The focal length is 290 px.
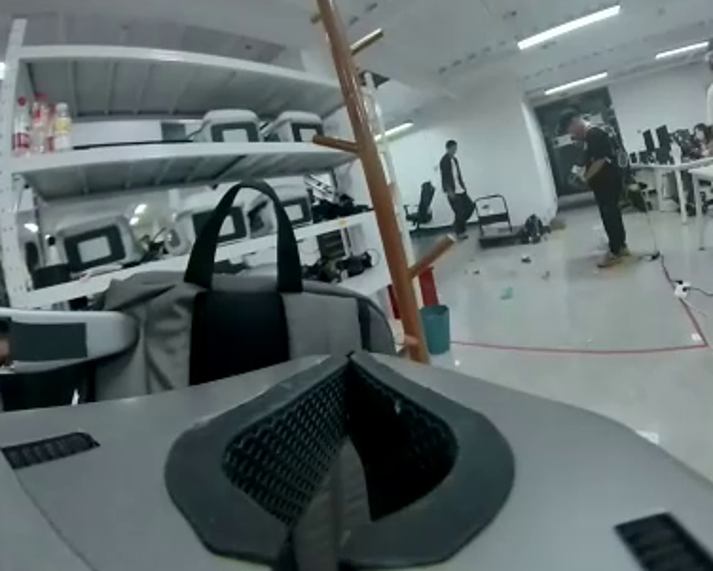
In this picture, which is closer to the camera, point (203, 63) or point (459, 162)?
point (203, 63)

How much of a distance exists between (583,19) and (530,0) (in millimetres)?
585

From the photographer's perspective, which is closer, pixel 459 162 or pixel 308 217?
pixel 308 217

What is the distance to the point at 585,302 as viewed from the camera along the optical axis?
72.14 inches

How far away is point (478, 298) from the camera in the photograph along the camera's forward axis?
2533 mm

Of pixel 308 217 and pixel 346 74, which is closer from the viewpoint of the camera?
pixel 346 74

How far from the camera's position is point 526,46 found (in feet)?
6.661

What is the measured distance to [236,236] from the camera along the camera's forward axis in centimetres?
112.9

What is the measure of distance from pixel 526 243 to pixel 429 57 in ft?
9.699

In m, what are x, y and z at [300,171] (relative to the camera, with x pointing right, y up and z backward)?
(-0.377, 0.752, -1.778)

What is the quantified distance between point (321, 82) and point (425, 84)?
277.1 cm

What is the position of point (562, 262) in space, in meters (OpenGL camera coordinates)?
(2.209, 0.154, -2.726)

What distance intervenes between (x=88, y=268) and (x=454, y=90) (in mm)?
4965

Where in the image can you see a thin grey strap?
[321, 532]

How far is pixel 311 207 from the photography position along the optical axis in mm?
1678

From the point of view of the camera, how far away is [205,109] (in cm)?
128.9

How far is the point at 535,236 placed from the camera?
12.642ft

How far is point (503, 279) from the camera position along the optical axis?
2.828m
